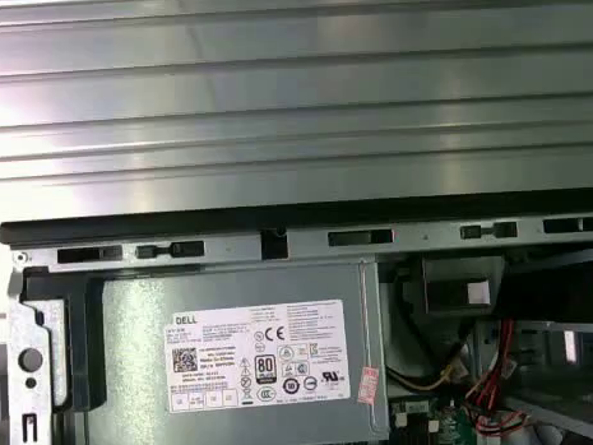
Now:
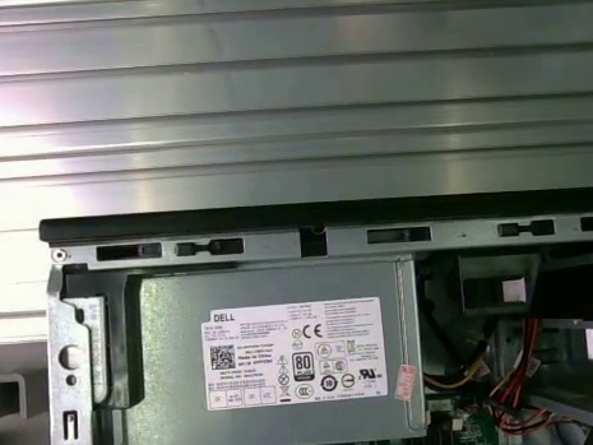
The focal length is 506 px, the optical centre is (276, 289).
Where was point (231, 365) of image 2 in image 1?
[193, 367]
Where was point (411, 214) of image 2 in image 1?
[373, 217]
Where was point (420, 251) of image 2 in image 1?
[385, 254]
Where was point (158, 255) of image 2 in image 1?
[119, 258]
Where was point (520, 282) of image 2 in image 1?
[484, 284]
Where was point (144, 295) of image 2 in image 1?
[107, 297]
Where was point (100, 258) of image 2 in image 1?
[60, 260]
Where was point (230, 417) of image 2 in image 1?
[193, 420]
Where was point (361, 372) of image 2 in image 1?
[324, 375]
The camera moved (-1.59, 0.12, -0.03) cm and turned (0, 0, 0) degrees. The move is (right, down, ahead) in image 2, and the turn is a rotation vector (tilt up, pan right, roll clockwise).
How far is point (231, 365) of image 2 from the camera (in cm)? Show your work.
Match in image 1: (193, 367)
Lens distortion: small
Without the rotation = (193, 367) rotated by (0, 0, 0) degrees = (193, 367)
Disparity in x = 193 - 231 = -38 px
Pixels from centre = 193 - 276 = -83 px
Depth = (focal length × move right - pixels from centre × move ahead) / disparity = (506 × (-1.59) - (-83) × (-0.03)) / (-38) = (-804.54 - 2.49) / (-38) = -807.03 / (-38) = 21.2 cm
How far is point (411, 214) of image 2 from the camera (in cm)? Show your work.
Match in image 1: (373, 217)
Lens distortion: small
Without the rotation = (373, 217) rotated by (0, 0, 0) degrees = (373, 217)
Disparity in x = 373 - 411 = -38 px
Pixels from centre = 373 - 276 = 97 px
Depth = (focal length × move right - pixels from centre × move ahead) / disparity = (506 × (-1.59) - 97 × (-0.03)) / (-38) = (-804.54 - (-2.91)) / (-38) = -801.63 / (-38) = 21.1 cm
